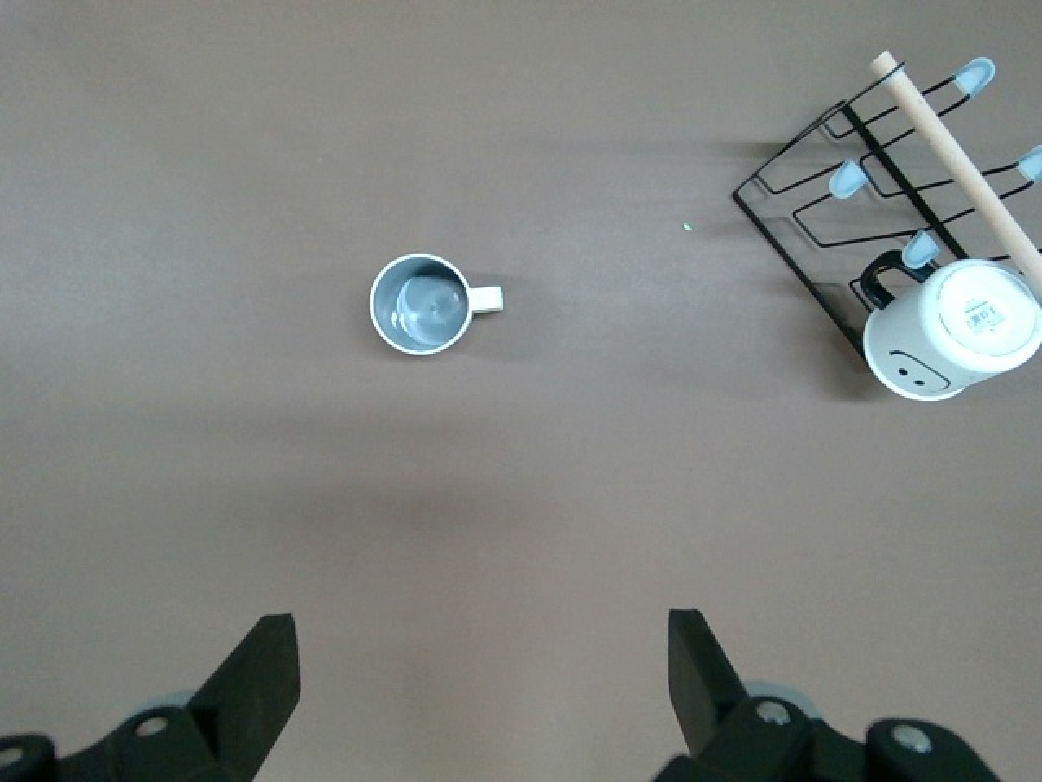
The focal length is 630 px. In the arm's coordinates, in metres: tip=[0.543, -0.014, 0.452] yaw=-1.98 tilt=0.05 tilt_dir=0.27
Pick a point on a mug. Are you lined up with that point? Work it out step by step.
Mug: pixel (964, 326)
Spot straight below the gripper: (523, 417)
Offset right in the image ≈ 0.315 m
Offset up in the image ≈ 0.080 m
Image right, in the arm's axes = (cos(yaw), sin(yaw)) = (cos(-1.98), sin(-1.98)) = (-0.398, -0.917)
Image up, in the arm's axes = (-sin(yaw), cos(yaw)) = (0.917, -0.398)
Move = offset right × image right + offset up × image up = 0.315 × (-0.398, -0.917) + 0.080 × (0.917, -0.398) = (-0.052, -0.321) m
Goal = tip + move = (0.543, -0.014) + (-0.052, -0.321) = (0.491, -0.335) m
Distance to move = √((-0.052)² + (-0.321)²) = 0.325 m
Lined up (within 0.02 m)? 0.325 ≥ 0.02, so no
